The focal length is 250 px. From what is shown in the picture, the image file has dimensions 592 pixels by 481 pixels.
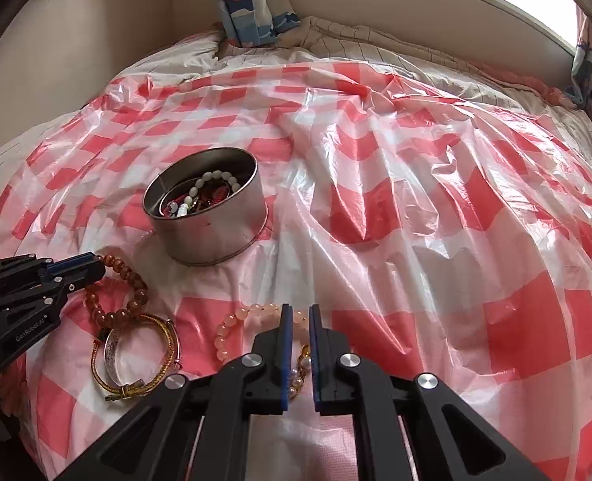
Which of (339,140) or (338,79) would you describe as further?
(338,79)

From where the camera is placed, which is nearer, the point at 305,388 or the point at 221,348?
the point at 305,388

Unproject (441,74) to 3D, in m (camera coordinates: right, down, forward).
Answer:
(0.404, -0.478, 0.489)

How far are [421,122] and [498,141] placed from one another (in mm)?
119

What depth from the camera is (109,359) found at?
12.2 centimetres

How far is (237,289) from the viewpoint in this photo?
0.159 m

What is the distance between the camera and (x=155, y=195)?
186 millimetres

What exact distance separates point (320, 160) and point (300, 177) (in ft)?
0.081

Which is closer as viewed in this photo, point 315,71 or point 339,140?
point 339,140

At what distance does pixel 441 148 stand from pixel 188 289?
27.1 centimetres

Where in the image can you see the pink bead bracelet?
[235,325]

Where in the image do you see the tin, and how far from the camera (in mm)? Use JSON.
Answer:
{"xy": [216, 232], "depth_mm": 161}

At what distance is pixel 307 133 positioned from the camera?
255mm

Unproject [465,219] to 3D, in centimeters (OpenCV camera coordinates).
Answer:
(12.2, -1.7, 14.8)

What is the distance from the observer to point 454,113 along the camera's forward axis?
26.3 cm

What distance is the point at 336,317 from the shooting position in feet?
0.435

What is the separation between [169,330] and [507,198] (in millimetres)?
277

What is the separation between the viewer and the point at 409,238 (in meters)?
0.154

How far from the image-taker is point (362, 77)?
1.287ft
